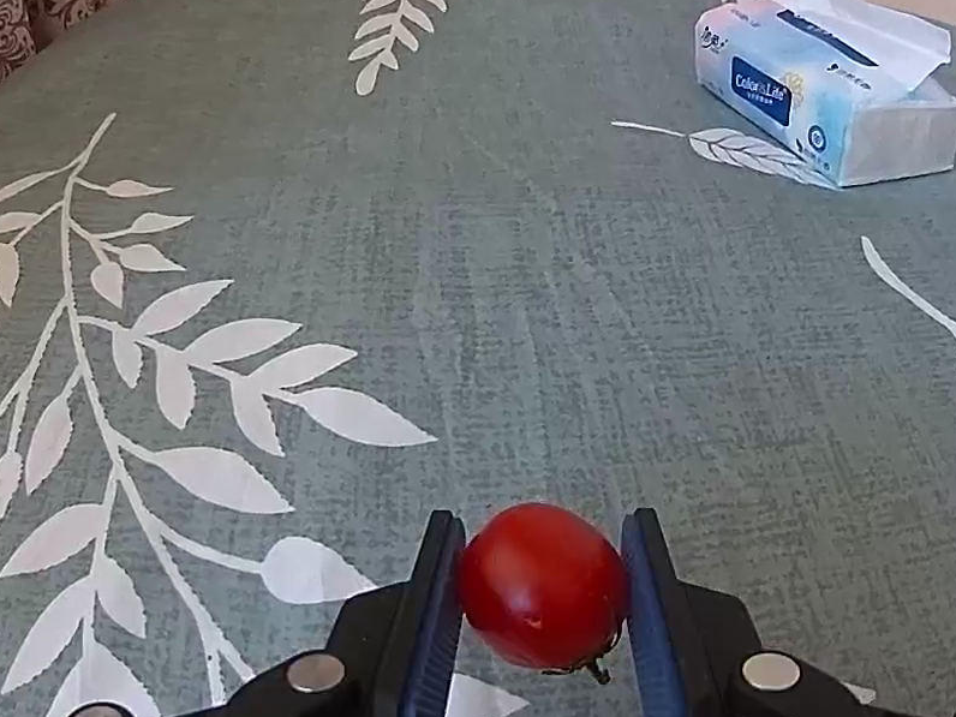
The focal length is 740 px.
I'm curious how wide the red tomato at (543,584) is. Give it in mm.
Roughly 28 millimetres.
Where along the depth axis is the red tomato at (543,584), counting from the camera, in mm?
Roughly 107 millimetres.
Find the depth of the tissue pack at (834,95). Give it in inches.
Roughly 11.8 inches.
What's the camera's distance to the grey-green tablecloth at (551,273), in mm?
Roughly 259 millimetres.
